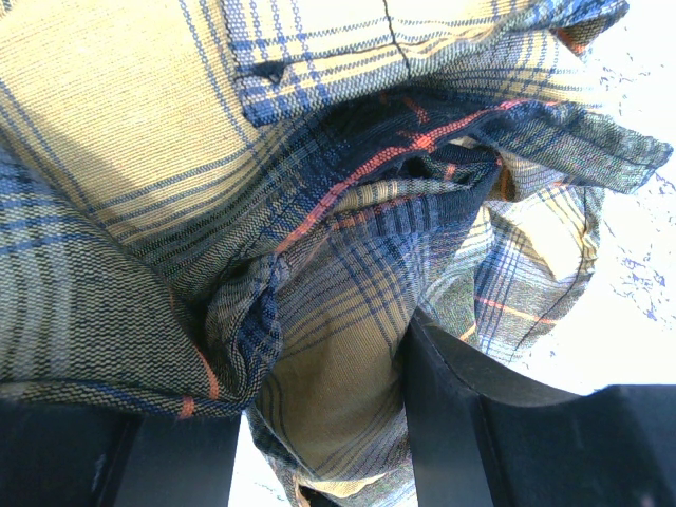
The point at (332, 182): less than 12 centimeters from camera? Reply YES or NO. YES.
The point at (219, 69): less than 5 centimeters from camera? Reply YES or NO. NO.
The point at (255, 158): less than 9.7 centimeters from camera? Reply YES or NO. YES.
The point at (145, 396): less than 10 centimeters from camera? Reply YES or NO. YES.
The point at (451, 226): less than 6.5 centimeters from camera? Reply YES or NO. NO.
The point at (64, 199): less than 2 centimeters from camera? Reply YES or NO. NO.
